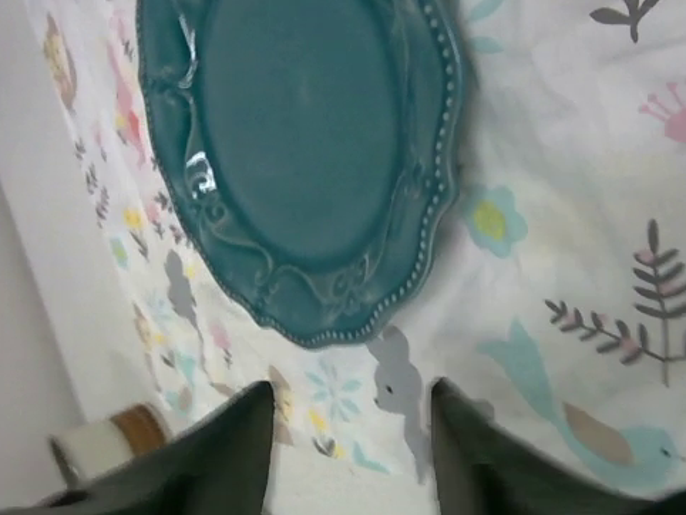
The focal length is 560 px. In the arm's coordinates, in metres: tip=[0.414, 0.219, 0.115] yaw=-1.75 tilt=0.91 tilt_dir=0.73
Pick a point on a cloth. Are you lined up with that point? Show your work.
Cloth: pixel (622, 295)
Where the gripper would land if it went straight down: (518, 311)
Error right in the image ~ 0.035 m
Error up in the image ~ 0.013 m
Image right, in the arm's axes = (cos(yaw), sin(yaw)) = (cos(-1.75), sin(-1.75)) = (-0.178, -0.984)
Image up, in the arm's axes = (-sin(yaw), cos(yaw)) = (0.984, -0.178)
Move = error right * image right + error up * image up = 0.035 * (-0.178, -0.984) + 0.013 * (0.984, -0.178) = (0.007, -0.037) m
Target = tip + move = (0.414, 0.219) + (0.007, -0.037) = (0.421, 0.182) m
Length of the move = sqrt(0.007**2 + (-0.037)**2) = 0.038 m
Lined up (within 0.02 m)? 0.038 >= 0.02, so no
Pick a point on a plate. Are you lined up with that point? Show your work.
Plate: pixel (303, 91)
Where the gripper would land if it went straight down: (518, 311)
Error right in the image ~ -0.103 m
Error up in the image ~ 0.075 m
Image right, in the arm's axes = (cos(yaw), sin(yaw)) = (cos(-1.75), sin(-1.75)) = (-0.178, -0.984)
Image up, in the arm's axes = (-sin(yaw), cos(yaw)) = (0.984, -0.178)
Move = error right * image right + error up * image up = -0.103 * (-0.178, -0.984) + 0.075 * (0.984, -0.178) = (0.092, 0.088) m
Target = tip + move = (0.414, 0.219) + (0.092, 0.088) = (0.506, 0.307) m
Length of the move = sqrt(0.092**2 + 0.088**2) = 0.127 m
Lined up (within 0.02 m)? 0.127 >= 0.02, so no
